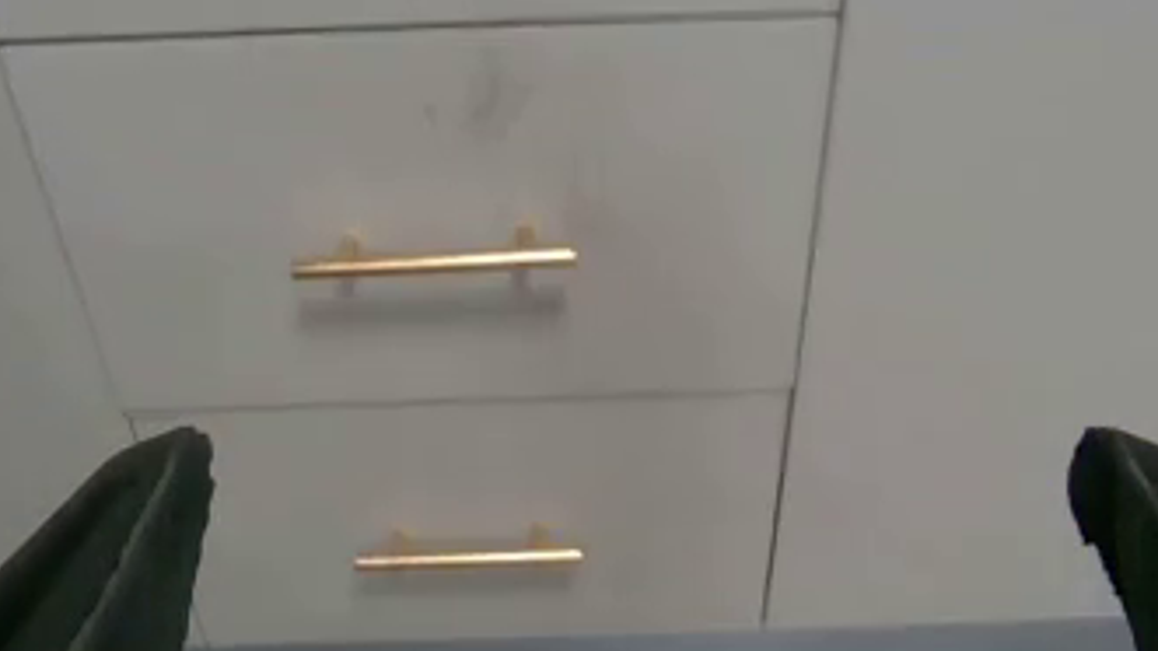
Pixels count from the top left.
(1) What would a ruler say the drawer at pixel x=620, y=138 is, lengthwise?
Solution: 419 mm
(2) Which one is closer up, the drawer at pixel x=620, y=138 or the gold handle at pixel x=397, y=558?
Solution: The drawer
